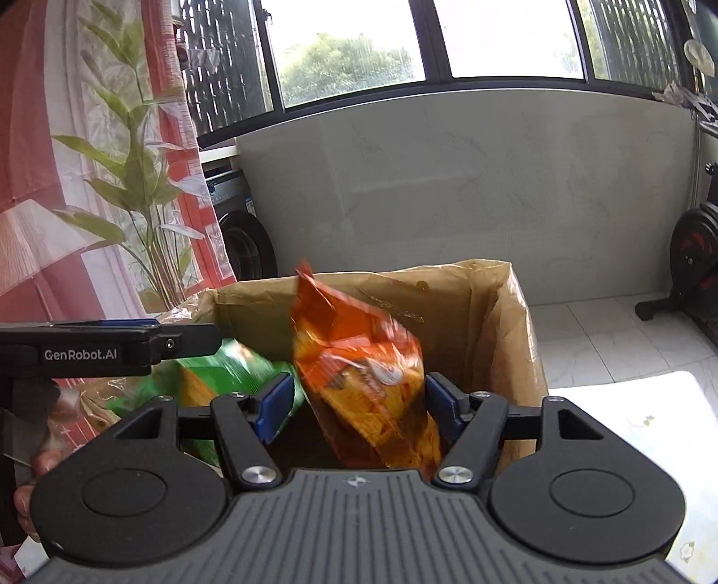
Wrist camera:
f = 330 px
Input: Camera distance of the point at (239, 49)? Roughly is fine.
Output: 126 centimetres.
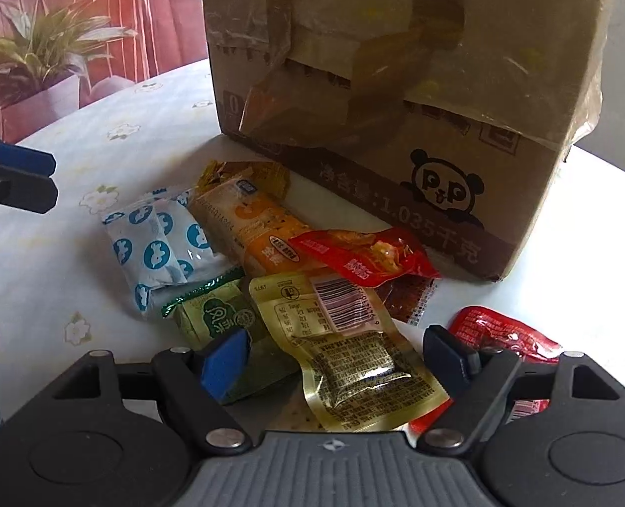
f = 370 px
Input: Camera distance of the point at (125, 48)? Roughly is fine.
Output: 49 centimetres.
